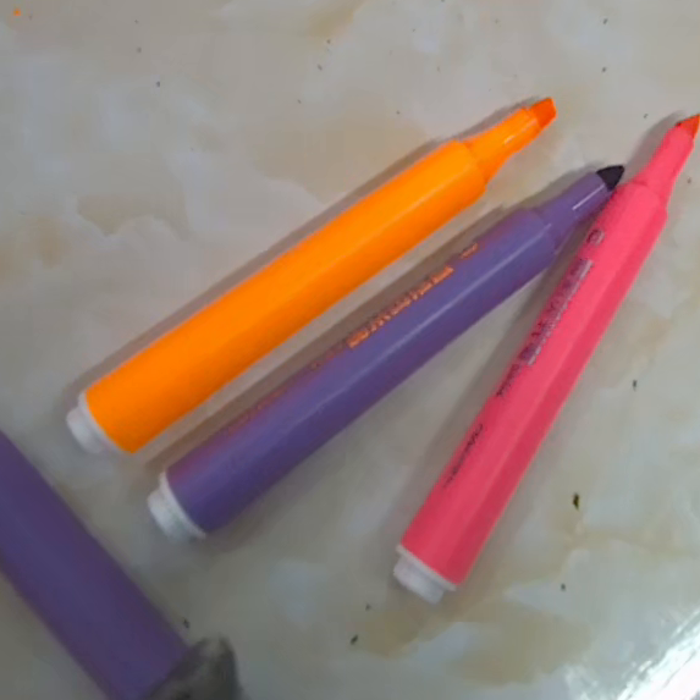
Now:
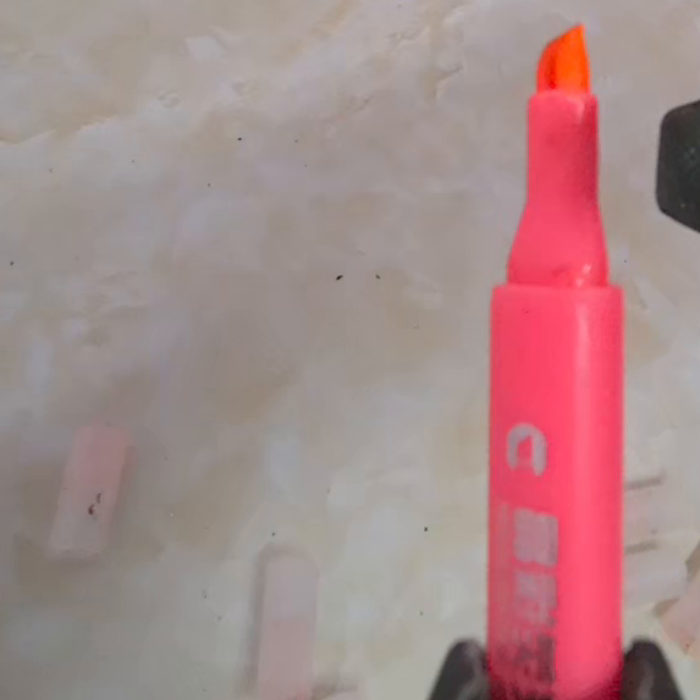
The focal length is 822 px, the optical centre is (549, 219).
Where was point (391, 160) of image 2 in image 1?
out of view
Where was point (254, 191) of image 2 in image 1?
out of view
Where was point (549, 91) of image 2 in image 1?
out of view
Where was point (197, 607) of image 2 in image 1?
out of view
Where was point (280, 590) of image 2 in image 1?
out of view
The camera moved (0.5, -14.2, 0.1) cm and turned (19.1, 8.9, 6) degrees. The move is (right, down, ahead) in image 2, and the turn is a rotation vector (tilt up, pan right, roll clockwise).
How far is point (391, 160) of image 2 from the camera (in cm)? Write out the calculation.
In image 1: out of view, so can't triangulate
Depth ≈ 35.0 cm
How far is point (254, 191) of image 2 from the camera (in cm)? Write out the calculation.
In image 1: out of view, so can't triangulate
Depth ≈ 32.4 cm
